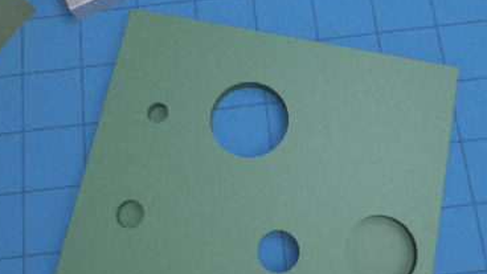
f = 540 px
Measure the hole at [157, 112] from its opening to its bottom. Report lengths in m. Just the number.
0.007
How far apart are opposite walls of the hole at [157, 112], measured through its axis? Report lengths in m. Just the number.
0.010
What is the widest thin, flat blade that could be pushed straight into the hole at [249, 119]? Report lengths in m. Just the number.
0.037
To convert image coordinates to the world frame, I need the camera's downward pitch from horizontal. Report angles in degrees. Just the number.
76
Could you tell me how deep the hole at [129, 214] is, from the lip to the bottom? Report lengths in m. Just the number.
0.007
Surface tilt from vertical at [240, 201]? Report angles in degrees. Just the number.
90
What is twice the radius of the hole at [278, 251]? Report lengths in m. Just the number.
0.019
